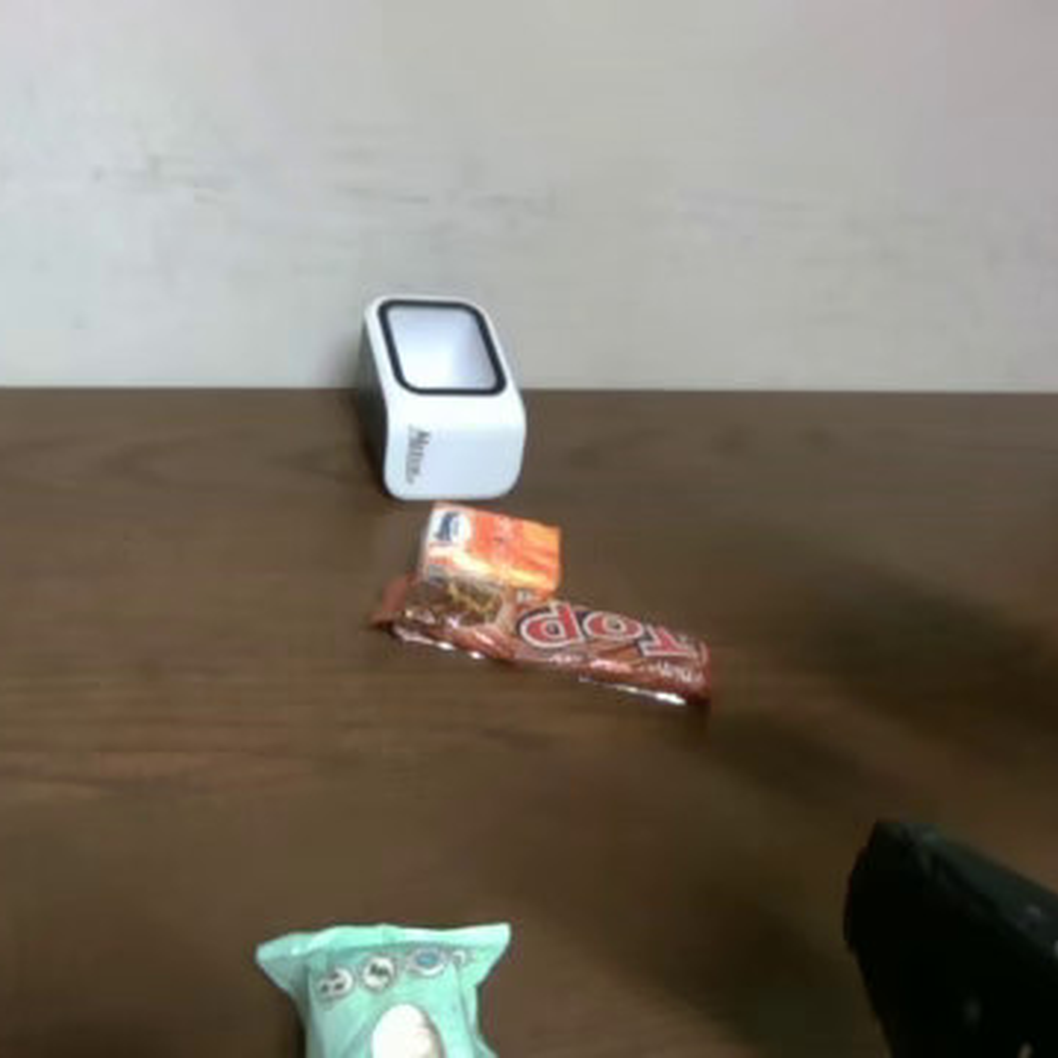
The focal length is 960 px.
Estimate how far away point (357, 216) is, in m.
0.629
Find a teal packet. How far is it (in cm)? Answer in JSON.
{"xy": [377, 983], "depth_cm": 30.2}
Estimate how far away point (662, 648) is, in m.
0.486
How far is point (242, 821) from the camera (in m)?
0.378
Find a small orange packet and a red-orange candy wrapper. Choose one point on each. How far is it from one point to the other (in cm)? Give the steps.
Small orange packet: at (495, 548), depth ≈ 52.1 cm
Red-orange candy wrapper: at (445, 612), depth ≈ 48.5 cm
Offset in the image plane ≈ 4.3 cm
Depth offset = 52.1 − 48.5 = 3.6 cm
Straight-line distance = √(offset in the image plane² + depth offset²) = √(4.3² + 3.6²) = 5.6 cm
